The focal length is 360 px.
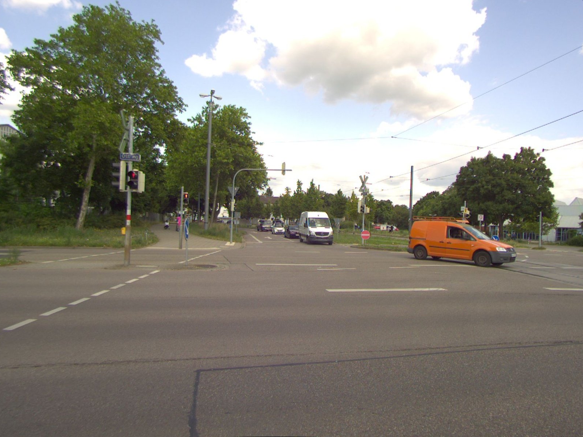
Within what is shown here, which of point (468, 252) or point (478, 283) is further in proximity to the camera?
point (468, 252)

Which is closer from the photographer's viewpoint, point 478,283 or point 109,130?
point 478,283

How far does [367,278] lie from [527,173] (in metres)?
57.2

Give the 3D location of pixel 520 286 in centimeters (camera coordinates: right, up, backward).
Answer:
(554, -160, -892)

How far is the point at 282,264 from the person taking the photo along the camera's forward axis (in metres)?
11.6

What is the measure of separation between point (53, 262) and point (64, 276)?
2625 mm

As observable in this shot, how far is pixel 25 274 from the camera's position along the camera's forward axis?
318 inches

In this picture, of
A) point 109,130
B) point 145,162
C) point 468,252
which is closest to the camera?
point 468,252

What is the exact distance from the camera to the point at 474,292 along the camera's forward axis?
7.97 metres

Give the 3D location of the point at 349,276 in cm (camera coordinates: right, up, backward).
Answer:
(152, -149, -950)

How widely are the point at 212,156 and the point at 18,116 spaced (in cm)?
1677

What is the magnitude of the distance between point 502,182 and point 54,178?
168ft

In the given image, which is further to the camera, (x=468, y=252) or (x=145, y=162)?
(x=145, y=162)

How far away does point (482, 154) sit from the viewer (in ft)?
172

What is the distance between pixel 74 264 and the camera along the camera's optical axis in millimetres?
9788

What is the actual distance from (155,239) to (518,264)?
18.9 m

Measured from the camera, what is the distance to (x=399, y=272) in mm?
10602

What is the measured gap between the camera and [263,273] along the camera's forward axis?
9587 millimetres

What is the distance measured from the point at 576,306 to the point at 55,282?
10364 millimetres

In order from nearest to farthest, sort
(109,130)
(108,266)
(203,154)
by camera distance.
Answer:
(108,266) < (109,130) < (203,154)

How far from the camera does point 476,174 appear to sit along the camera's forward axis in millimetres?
51121

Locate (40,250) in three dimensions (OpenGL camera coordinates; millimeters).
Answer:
(-10198, -1241, -14158)

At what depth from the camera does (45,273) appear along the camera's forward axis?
8295mm
